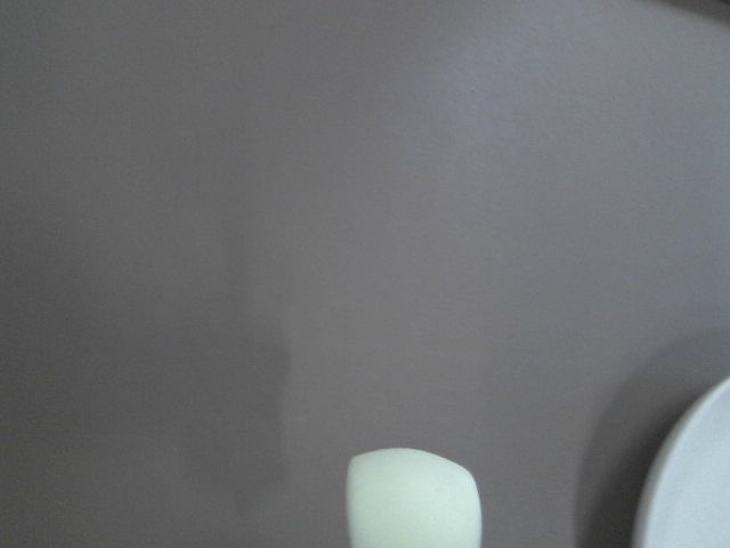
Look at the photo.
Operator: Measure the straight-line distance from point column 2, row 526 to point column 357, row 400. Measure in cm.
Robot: Straight line: 13.8 centimeters.
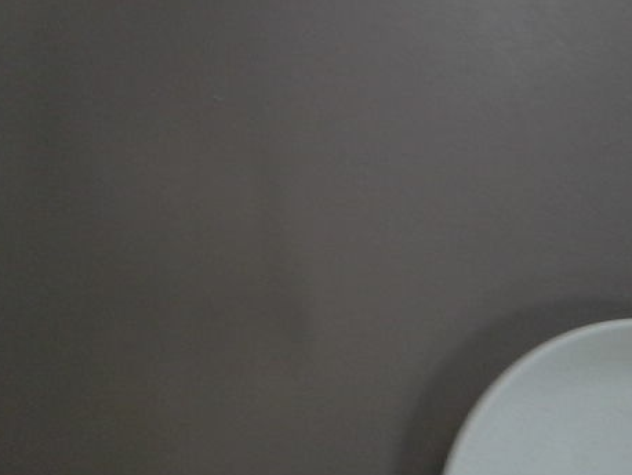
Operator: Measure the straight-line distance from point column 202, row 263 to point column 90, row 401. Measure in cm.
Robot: Straight line: 7.6 centimeters.
